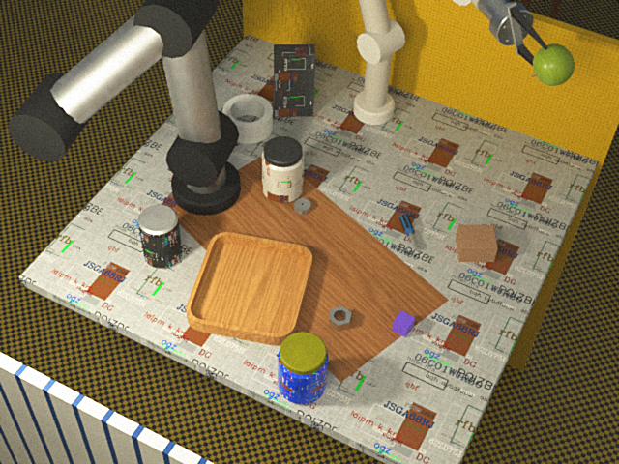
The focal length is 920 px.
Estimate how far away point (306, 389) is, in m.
1.545
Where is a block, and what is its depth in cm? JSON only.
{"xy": [403, 324], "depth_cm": 167.0}
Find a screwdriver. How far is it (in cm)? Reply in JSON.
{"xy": [408, 229], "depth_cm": 183.2}
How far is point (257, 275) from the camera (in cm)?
176.6
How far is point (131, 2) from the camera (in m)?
3.724
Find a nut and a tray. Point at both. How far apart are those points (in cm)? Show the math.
Nut: pixel (339, 313), depth ≈ 170.5 cm
Tray: pixel (250, 288), depth ≈ 174.5 cm
Difference across the image ≈ 17.5 cm
Depth difference = 174.5 − 170.5 = 4.0 cm
Straight-line distance = √(difference across the image² + depth difference²) = √(17.5² + 4.0²) = 18.0 cm
